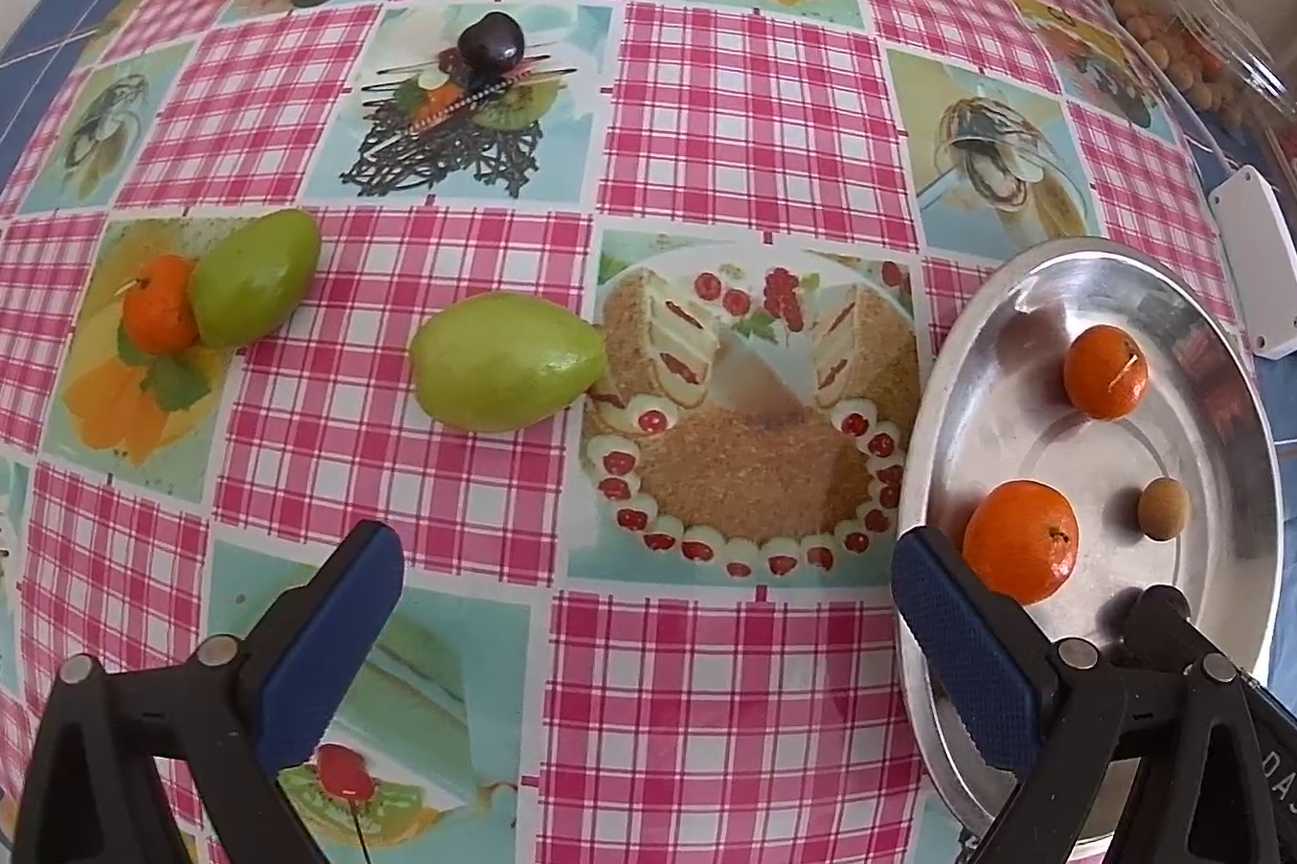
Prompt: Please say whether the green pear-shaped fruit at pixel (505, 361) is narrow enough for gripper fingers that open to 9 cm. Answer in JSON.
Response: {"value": true}

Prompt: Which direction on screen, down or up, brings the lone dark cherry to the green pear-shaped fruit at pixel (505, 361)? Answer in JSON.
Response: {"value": "down"}

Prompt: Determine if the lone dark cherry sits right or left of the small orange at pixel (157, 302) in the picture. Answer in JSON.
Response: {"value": "right"}

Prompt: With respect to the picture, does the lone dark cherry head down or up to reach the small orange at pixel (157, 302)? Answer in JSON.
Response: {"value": "down"}

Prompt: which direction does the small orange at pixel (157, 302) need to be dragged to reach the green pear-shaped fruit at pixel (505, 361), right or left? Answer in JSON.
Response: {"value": "right"}

